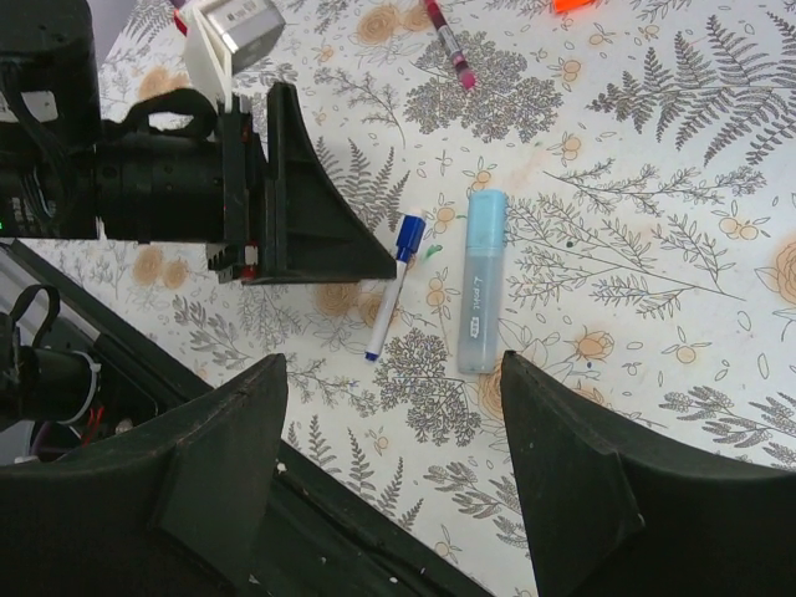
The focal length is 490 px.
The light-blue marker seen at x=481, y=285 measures 2.4 cm across.
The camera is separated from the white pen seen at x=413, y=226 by 33.9 cm.
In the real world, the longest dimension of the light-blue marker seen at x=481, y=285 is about 11.6 cm.
